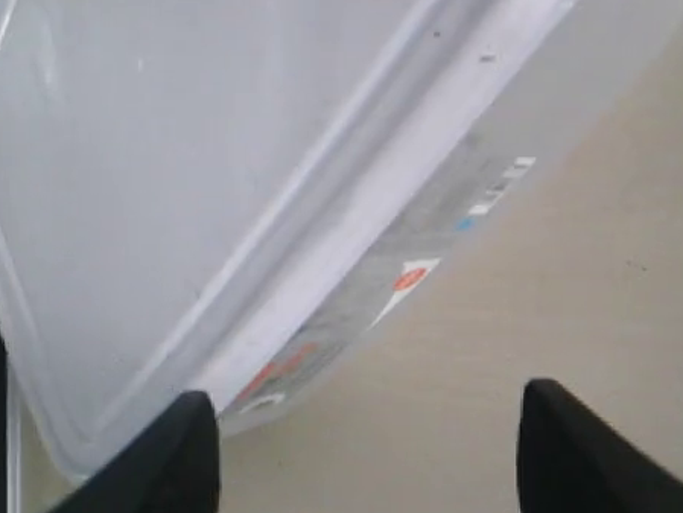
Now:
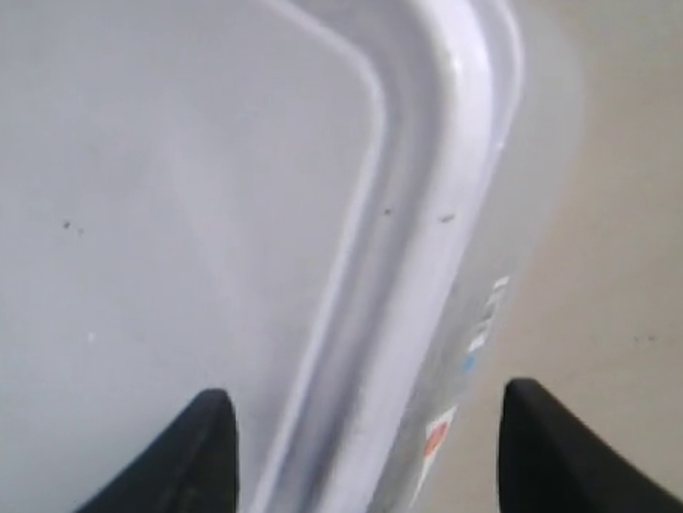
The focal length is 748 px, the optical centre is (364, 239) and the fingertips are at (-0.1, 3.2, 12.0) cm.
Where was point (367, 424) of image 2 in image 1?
[344, 222]
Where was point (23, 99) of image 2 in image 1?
out of view
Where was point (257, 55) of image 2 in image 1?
out of view
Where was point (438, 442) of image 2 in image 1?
[412, 283]
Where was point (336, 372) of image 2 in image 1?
[336, 170]
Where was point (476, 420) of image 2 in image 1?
[453, 285]
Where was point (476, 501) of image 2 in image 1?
[425, 350]
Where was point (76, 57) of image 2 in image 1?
out of view
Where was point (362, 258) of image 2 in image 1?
[397, 73]
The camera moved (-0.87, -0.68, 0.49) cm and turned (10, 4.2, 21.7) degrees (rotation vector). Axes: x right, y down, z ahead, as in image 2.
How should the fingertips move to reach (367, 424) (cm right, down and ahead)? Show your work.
In image 1: (344, 222)
Lens distortion: small
Corrected for the turn = (344, 222) rotated by (-10, -4.2, -21.7) degrees = (309, 370)
Disparity in x = 309 - 367 = -58 px
Pixels from centre = 309 - 364 = -55 px
Depth = (focal length · move right - pixels from centre · move ahead) / disparity = (748 · (-0.87) - (-55) · 0.49) / (-58) = (-650.76 - (-26.95)) / (-58) = -623.81 / (-58) = 10.8 cm
Right of the camera = (x - centre x) · depth / focal length = (367 - 364) · 10.8 / 748 = 0.0 cm
Down from the camera = (y - centre y) · depth / focal length = (424 - 239) · 10.8 / 748 = 2.7 cm
Offset = (right, down, depth) - fingertips = (0.0, 2.7, 10.8) - (-0.1, 3.2, 12.0) = (0.1, -0.5, -1.2) cm
Would the fingertips close on that exact spot? yes
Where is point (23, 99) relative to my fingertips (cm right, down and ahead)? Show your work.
In image 1: out of view, so can't triangulate
Estimated depth ≈ 15.6 cm
Right of the camera = (x - centre x) · depth / focal length = (23 - 364) · 15.6 / 748 = -7.1 cm
Down from the camera = (y - centre y) · depth / focal length = (99 - 239) · 15.6 / 748 = -2.9 cm
Offset = (right, down, depth) - fingertips = (-7.1, -2.9, 15.6) - (-0.1, 3.2, 12.0) = (-7.0, -6.1, 3.6) cm
Would the fingertips close on that exact spot? no
